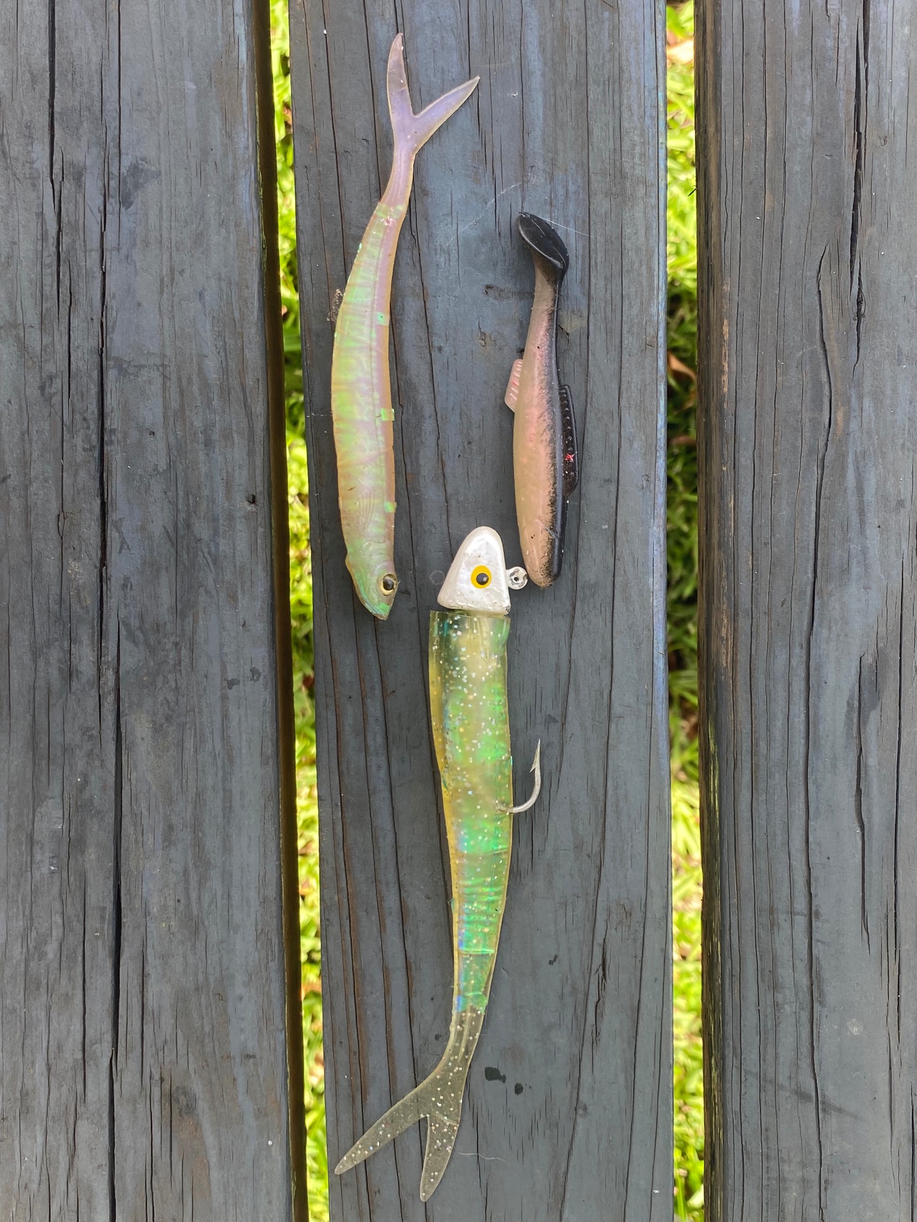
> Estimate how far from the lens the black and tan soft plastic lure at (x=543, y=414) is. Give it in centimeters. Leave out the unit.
34.2
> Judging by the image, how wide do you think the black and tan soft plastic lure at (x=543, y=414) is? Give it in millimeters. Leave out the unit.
22
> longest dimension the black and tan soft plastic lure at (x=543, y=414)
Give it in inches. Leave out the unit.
5.5
